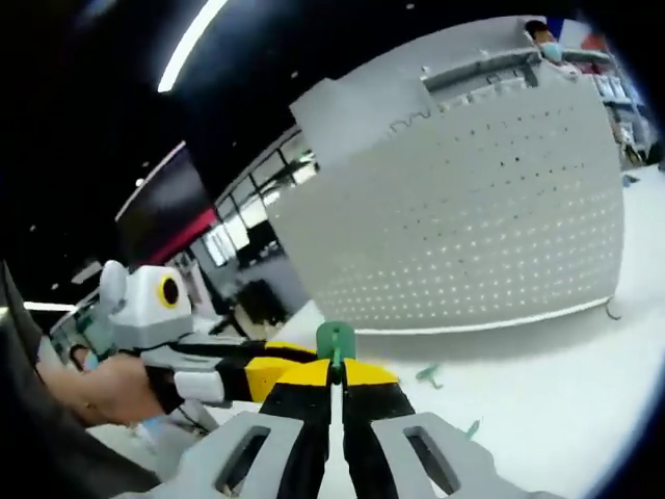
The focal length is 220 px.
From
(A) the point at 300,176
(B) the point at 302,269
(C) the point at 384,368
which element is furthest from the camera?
(A) the point at 300,176

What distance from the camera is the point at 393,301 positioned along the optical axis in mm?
425

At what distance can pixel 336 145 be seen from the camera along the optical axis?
258.3cm

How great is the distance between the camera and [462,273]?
1.054 feet

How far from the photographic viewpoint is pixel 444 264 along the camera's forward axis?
333 mm

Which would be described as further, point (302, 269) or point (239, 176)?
point (239, 176)

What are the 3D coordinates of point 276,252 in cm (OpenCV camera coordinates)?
(-75.5, -6.4, 273.1)

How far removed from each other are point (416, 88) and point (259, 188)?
3.59 metres

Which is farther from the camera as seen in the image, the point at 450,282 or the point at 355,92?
the point at 355,92

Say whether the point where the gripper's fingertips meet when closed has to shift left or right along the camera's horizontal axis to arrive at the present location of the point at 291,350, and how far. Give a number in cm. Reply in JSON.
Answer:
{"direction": "left", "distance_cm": 4.5}

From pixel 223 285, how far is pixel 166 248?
453.6 cm

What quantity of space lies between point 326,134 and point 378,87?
0.94m

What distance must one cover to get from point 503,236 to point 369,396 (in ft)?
1.03

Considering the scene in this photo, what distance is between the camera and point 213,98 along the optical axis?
1.65 meters

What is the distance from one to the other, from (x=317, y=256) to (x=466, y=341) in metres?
0.35

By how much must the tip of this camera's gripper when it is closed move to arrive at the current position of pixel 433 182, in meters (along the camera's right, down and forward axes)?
(0.129, -0.163, 0.155)

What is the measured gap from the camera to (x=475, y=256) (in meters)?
0.30

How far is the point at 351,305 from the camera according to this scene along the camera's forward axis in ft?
1.62

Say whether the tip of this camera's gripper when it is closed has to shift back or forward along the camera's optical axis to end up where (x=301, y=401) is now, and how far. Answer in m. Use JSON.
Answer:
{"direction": "back", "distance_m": 0.062}

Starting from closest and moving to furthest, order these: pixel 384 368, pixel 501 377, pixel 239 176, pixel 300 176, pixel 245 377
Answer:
pixel 245 377 → pixel 501 377 → pixel 384 368 → pixel 300 176 → pixel 239 176

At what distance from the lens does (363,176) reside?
335 millimetres

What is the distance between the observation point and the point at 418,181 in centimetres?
29.4

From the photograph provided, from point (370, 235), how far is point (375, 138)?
8.201 feet

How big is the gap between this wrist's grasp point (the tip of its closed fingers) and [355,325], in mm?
412

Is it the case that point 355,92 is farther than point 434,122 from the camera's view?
Yes

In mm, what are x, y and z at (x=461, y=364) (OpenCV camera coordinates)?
(214, 183, 299)

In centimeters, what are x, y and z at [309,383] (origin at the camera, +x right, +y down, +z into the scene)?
(-1.1, 5.2, 7.9)
